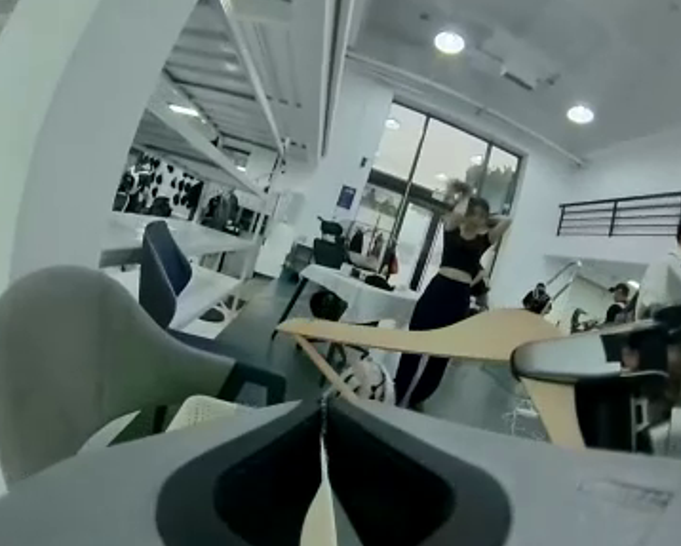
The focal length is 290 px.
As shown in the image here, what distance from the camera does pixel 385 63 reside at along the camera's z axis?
15.967 ft

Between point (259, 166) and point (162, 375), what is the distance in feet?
16.439

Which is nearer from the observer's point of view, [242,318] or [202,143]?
[202,143]

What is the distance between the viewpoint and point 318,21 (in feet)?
5.169

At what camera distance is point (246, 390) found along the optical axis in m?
0.573

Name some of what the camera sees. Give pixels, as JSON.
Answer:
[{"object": "hanger", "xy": [447, 337]}]

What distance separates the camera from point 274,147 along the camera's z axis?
2221 mm

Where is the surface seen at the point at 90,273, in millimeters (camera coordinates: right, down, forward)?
(-366, 4, 338)

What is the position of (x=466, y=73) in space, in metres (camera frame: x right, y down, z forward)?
(2.596, -3.999, 4.802)

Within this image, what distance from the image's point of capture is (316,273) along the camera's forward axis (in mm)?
2227

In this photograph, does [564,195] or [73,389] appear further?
[564,195]

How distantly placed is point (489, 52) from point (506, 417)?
581.6 cm

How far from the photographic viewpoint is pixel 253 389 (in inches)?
22.79

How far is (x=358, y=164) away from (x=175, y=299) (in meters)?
5.312

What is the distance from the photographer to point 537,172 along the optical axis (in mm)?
5710

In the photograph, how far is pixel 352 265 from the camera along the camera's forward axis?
2440mm

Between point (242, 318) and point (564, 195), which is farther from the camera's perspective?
point (564, 195)

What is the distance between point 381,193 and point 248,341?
14.184 ft
